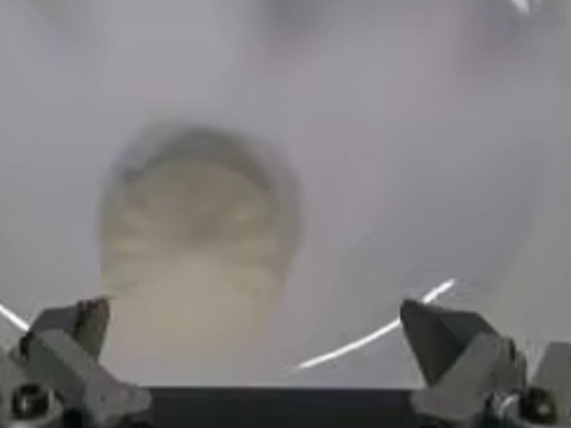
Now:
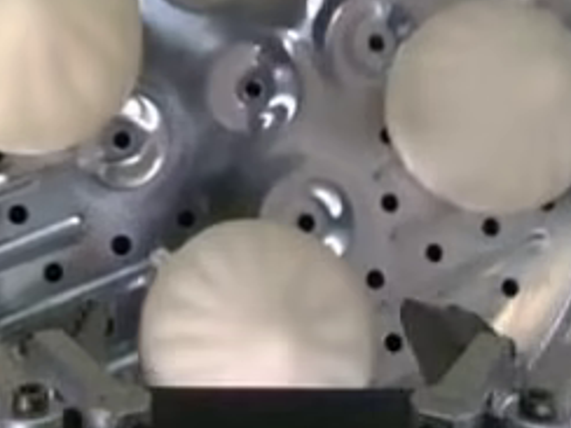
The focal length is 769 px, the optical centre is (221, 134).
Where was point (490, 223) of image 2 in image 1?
out of view
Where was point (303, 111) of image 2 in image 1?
out of view
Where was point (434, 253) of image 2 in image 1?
out of view
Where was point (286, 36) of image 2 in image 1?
out of view
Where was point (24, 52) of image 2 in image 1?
out of view
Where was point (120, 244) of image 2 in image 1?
out of view
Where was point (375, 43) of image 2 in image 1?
out of view
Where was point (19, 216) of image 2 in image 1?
out of view
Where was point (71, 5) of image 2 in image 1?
out of view
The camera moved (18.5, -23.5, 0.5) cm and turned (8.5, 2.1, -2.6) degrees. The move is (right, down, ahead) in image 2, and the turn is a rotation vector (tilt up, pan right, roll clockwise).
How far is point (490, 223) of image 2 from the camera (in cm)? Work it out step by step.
Match in image 1: out of view, so can't triangulate
Estimated depth ≈ 28.2 cm
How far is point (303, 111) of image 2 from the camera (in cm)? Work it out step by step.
Match in image 1: out of view, so can't triangulate
Estimated depth ≈ 28.1 cm
